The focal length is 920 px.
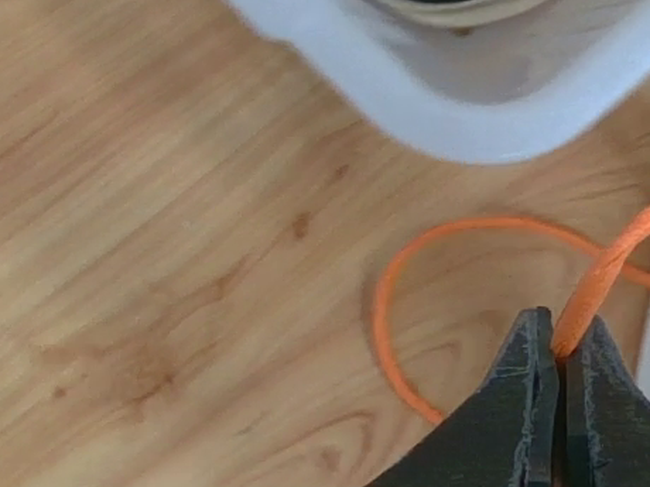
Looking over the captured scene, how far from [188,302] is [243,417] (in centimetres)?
4.2

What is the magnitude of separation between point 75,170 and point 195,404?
0.279ft

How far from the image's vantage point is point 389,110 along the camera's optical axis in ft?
0.691

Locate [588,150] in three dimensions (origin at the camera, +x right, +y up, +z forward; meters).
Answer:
(0.091, 0.032, 0.309)

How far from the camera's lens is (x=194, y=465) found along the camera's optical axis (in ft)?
1.050

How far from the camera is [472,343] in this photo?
311mm

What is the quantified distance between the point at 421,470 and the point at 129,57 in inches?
10.35

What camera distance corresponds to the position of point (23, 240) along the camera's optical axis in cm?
32.7

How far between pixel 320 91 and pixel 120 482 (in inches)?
5.60

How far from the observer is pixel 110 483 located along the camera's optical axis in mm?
322

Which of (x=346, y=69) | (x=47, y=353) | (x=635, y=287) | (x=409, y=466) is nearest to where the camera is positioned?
(x=409, y=466)

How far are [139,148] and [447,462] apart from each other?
25.3 cm

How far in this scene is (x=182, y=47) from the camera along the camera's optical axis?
1.059 feet

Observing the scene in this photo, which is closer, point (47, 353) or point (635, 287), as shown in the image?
point (635, 287)

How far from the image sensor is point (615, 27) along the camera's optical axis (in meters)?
0.208

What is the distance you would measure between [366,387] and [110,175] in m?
0.108

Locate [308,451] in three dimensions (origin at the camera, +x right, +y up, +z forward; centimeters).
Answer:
(-0.4, -6.9, 31.6)

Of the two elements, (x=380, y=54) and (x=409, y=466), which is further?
(x=380, y=54)

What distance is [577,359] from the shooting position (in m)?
0.114

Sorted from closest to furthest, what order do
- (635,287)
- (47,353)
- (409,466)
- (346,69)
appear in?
(409,466), (346,69), (635,287), (47,353)

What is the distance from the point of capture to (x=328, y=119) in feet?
1.042

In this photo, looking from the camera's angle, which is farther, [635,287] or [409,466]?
[635,287]

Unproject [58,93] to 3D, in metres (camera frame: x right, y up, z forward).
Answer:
(-0.082, 0.049, 0.326)
